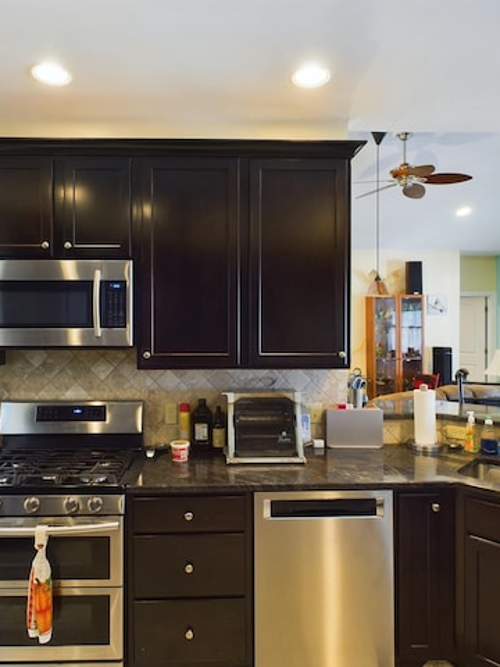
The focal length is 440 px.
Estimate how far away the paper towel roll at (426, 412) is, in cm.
245.7
